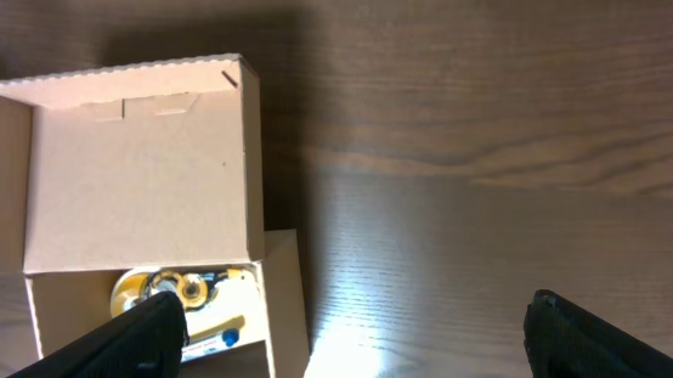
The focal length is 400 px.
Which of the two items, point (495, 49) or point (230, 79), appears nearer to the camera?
point (230, 79)

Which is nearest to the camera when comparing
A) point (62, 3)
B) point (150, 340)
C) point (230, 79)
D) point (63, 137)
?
point (150, 340)

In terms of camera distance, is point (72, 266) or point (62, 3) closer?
point (72, 266)

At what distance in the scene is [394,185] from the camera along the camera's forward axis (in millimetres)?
358

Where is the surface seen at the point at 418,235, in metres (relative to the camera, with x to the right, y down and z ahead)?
(0.076, 0.042, 0.361)

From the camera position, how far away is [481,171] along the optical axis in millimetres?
344

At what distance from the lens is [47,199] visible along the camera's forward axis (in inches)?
12.21

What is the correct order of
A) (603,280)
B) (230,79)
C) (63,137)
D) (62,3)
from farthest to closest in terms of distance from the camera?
(62,3) > (603,280) > (63,137) > (230,79)

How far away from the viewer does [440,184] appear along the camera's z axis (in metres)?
0.352

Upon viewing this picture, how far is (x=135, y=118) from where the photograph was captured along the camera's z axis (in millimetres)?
307

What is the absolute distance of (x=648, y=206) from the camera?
327 millimetres

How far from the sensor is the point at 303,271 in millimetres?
383

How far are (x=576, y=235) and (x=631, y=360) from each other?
325 mm

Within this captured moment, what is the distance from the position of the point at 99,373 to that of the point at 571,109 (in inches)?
14.41

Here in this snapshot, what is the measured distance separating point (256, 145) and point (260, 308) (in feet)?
0.470

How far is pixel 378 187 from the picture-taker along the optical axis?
36.0 cm

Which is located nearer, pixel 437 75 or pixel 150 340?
pixel 150 340

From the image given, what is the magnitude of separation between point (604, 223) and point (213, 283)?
0.344 metres

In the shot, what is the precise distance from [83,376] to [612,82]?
0.390 m

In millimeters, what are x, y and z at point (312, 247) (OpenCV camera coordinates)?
(-22, 55, 378)

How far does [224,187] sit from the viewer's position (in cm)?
29.0

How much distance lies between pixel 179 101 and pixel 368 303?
0.243m

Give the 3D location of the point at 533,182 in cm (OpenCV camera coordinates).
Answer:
(17.4, -0.5, 33.9)
